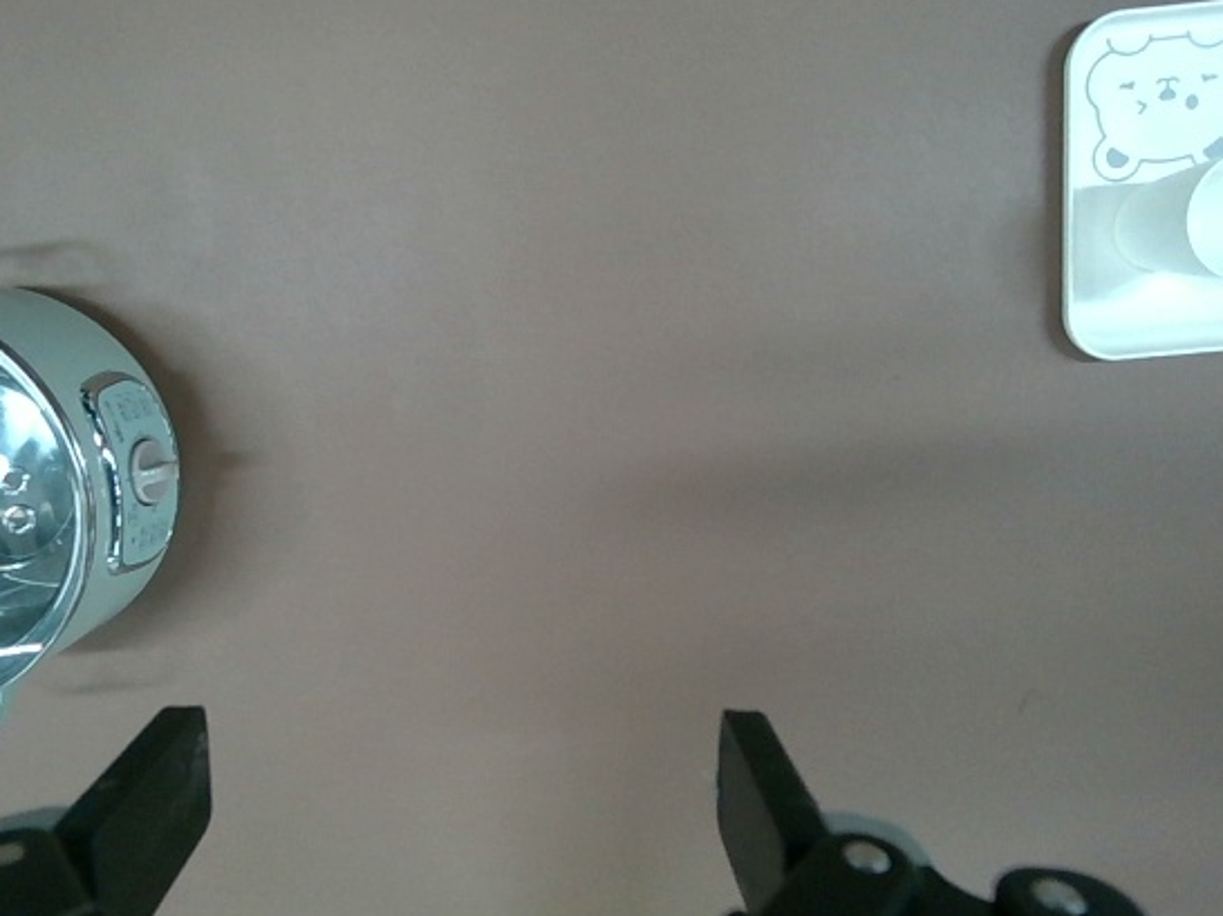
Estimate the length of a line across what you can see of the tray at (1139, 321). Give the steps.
True size: about 22.2 cm
Edges: (1144, 7), (1144, 357)
Size in the image = 357 - 7 = 350 px
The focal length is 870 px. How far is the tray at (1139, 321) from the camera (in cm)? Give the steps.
Distance from the camera = focal length * true size / size in the image = 870 * 22.2 / 350 = 55.2 cm
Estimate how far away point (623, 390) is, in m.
0.60
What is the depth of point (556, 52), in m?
0.56
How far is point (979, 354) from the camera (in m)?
0.59
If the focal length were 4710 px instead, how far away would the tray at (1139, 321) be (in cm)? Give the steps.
Distance from the camera = focal length * true size / size in the image = 4710 * 22.2 / 350 = 298.7 cm
